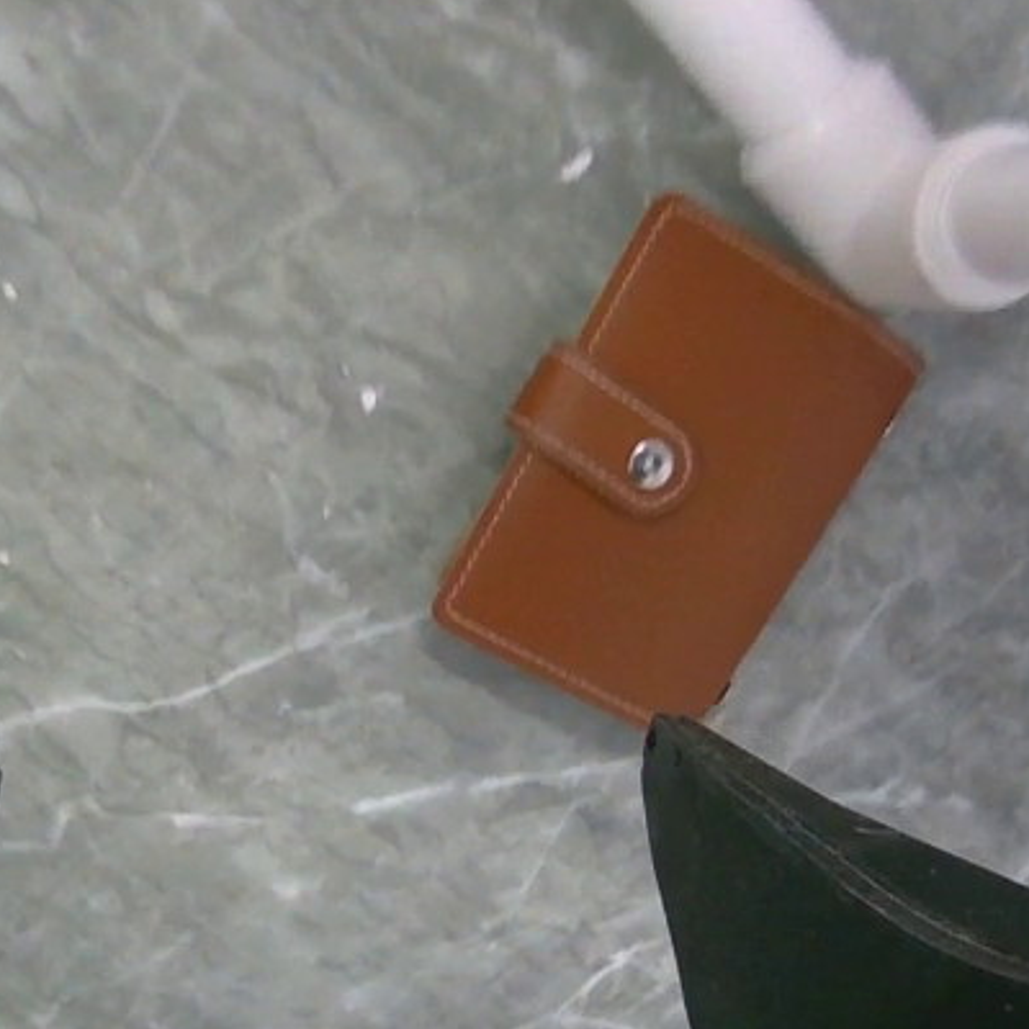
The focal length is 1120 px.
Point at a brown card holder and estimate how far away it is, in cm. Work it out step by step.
Position in the image: (701, 420)
Endpoints: (541, 674), (791, 269)
Span in the image = √((791 − 541)² + (674 − 269)²) = 476 px
Real span ≈ 10.2 cm
Depth = focal length × real span ÷ span in the image = 1120 × 10.2 ÷ 476 = 24.0 cm
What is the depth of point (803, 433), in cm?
24.7
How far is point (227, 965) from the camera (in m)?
0.278
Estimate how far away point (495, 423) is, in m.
0.255
